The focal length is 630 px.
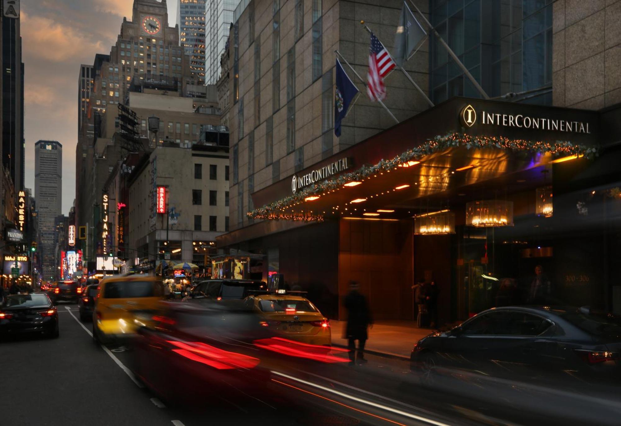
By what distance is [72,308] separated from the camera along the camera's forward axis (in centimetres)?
4197

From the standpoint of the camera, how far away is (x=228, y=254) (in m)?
43.0

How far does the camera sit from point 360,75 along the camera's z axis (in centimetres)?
2623

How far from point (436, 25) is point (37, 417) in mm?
21602

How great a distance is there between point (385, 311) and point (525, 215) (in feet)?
32.4

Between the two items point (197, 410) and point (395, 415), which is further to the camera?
point (197, 410)

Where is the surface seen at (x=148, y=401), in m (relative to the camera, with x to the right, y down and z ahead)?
(-2.55, 2.96, 9.86)

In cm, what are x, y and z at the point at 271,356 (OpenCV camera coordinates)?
(-49, 182, 793)

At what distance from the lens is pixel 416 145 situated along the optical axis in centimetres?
1538

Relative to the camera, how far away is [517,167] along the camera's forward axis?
16219 mm

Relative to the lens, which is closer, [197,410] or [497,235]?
[197,410]

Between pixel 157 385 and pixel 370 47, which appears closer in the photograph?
pixel 157 385

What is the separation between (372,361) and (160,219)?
6553 centimetres

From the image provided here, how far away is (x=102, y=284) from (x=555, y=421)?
15.6m

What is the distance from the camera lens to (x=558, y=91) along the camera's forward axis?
16484 mm

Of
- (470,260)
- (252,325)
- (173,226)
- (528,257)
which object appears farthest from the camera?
(173,226)

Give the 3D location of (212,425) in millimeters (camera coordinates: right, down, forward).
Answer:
(-1245, 2694, 7953)

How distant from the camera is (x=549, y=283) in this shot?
1683cm

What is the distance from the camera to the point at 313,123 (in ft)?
95.6

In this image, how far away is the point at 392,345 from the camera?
17594mm

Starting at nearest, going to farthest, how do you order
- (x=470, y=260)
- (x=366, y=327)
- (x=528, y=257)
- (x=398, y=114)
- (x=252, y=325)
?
(x=252, y=325), (x=366, y=327), (x=528, y=257), (x=470, y=260), (x=398, y=114)

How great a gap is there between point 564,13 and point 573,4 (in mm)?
329

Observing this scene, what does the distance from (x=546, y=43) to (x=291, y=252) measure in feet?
57.5
